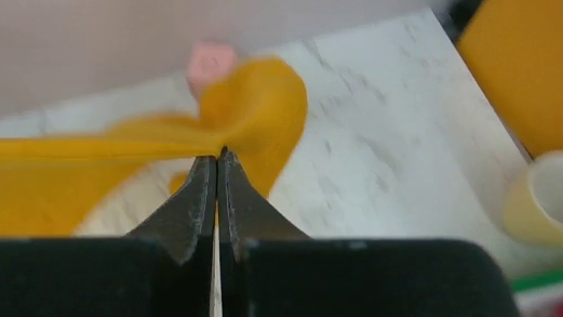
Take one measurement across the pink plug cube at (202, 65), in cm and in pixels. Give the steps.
True span ≈ 7.4 cm
Opposite edges: (187, 78), (229, 45)
Span in the image = sqrt((229 - 187)^2 + (78 - 45)^2) = 53 px
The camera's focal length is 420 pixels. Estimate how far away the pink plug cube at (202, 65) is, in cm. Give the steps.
Distance from the camera = focal length * true span / span in the image = 420 * 7.4 / 53 = 58.6 cm
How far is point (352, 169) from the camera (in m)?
0.536
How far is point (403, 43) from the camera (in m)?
0.617
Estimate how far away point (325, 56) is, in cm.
62.4
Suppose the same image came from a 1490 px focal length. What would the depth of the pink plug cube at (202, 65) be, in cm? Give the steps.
Distance from the camera = focal length * true span / span in the image = 1490 * 7.4 / 53 = 208.0 cm
